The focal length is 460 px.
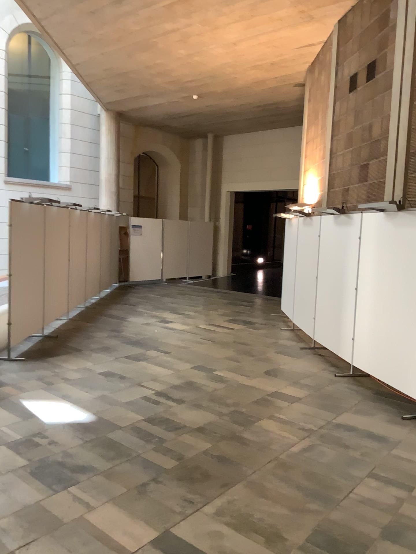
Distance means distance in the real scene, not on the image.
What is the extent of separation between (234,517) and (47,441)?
160 centimetres

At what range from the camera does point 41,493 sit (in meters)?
2.87

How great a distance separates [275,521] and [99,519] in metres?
1.01

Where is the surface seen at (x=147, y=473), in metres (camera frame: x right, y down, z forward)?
(-0.40, 1.37, 3.14)

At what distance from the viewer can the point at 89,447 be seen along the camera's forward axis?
11.4 feet

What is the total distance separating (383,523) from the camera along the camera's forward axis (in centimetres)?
271

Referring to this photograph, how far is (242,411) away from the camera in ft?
14.0

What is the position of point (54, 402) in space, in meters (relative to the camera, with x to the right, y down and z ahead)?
(-1.41, 1.21, 4.28)

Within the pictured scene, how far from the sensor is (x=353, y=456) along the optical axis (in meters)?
3.50

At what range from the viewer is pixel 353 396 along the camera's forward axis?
4.78 m

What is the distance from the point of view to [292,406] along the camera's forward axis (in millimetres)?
4422

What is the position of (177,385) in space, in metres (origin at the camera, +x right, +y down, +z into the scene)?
(-0.31, 1.20, 4.85)

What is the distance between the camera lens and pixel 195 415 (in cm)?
412

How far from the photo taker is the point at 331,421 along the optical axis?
411 cm
